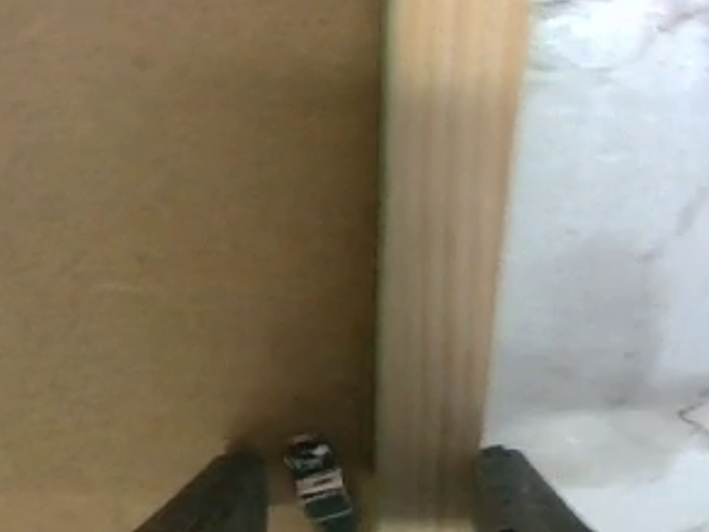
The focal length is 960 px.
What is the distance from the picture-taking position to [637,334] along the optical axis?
15.1 centimetres

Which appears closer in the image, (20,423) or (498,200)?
(498,200)

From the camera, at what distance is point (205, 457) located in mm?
149

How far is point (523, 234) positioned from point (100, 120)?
61mm

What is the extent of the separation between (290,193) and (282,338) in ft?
0.08

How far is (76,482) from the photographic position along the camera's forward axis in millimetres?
151

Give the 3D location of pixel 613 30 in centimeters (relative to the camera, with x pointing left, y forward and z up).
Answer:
(-3.4, 12.6, 3.1)

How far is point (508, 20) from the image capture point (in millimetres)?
112

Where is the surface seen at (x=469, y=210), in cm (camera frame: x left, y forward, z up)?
(-1.5, 12.3, 0.7)

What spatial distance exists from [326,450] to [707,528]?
0.260 feet

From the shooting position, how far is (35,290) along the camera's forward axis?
132mm

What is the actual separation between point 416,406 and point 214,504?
3.6 centimetres

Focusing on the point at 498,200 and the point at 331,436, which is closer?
the point at 498,200

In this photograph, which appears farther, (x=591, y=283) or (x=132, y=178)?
(x=591, y=283)

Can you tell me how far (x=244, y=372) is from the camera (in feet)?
0.46

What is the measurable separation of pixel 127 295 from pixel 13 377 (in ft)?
0.07

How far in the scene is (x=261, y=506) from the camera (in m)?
0.14

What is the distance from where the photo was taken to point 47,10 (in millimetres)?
113

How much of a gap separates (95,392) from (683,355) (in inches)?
3.67

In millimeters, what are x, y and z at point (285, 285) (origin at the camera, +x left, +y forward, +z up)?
(10, 134, -3)

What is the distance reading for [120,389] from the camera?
14.2 cm
